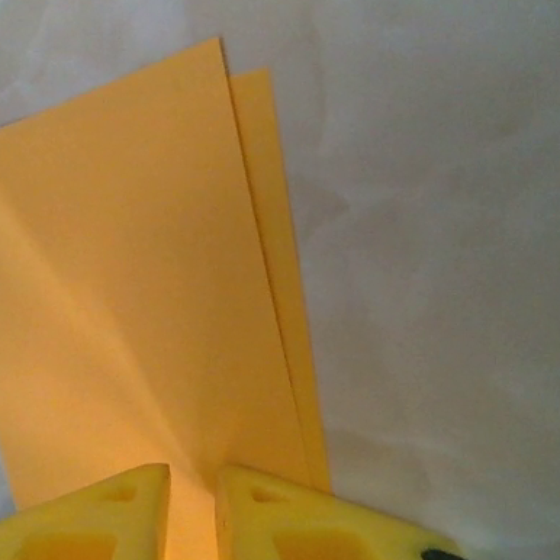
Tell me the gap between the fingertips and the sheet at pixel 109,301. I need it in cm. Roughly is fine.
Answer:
4 cm
